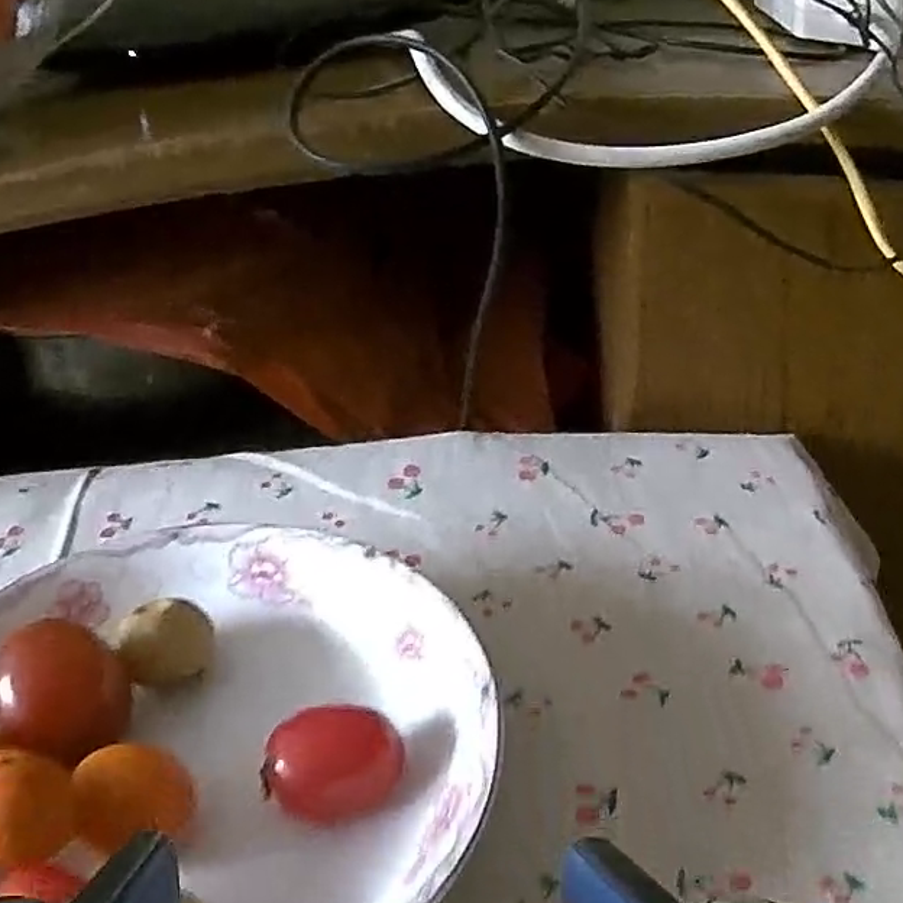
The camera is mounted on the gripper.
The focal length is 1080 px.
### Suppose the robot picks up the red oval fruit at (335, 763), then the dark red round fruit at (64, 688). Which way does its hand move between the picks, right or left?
left

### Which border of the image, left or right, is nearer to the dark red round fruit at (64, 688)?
left

